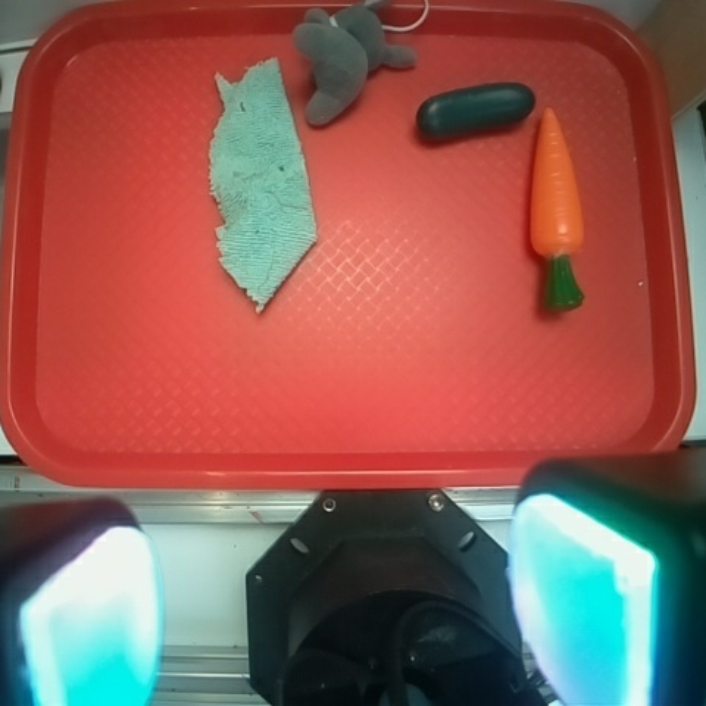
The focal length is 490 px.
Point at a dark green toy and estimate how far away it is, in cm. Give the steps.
Pixel: (474, 112)
Opposite edges: (416, 123), (534, 96)
Size in pixels = √((534 − 416)² + (123 − 96)²) = 121 px
Real size ≈ 7.1 cm
Distance from the camera = focal length × real size ÷ size in pixels = 490 × 7.1 ÷ 121 = 28.8 cm
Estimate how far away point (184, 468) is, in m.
0.266
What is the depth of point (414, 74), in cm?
29.8
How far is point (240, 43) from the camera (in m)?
0.297
